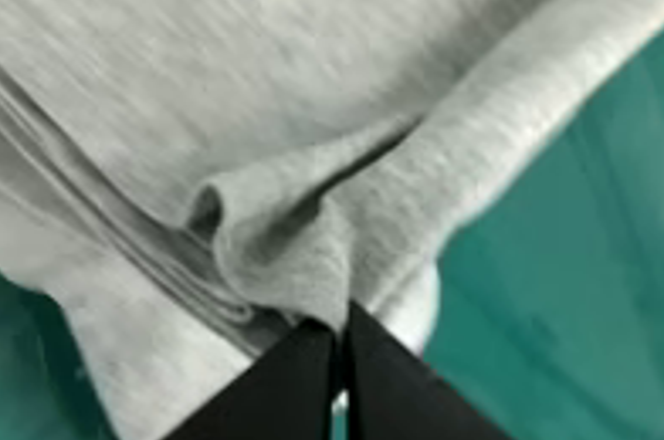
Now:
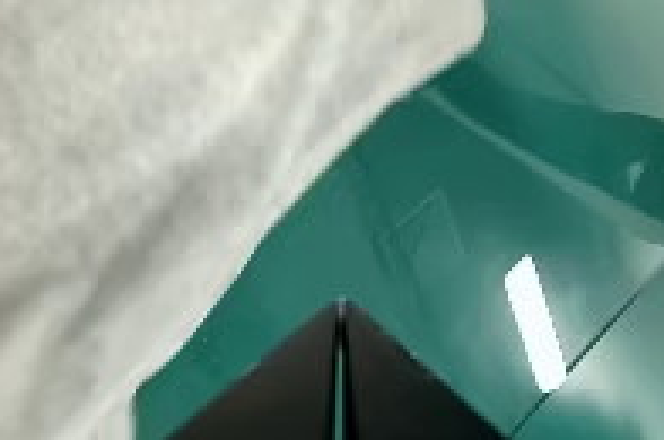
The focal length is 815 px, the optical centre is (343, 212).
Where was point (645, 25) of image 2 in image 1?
out of view
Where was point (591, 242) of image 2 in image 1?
out of view
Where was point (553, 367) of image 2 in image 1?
out of view
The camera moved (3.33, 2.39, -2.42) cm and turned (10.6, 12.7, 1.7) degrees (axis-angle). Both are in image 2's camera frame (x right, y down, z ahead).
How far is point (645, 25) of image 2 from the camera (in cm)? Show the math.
Match in image 1: out of view, so can't triangulate
Depth by eye ≈ 51.5 cm
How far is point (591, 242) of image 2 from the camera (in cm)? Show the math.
Match in image 1: out of view, so can't triangulate
Depth by eye ≈ 50.1 cm
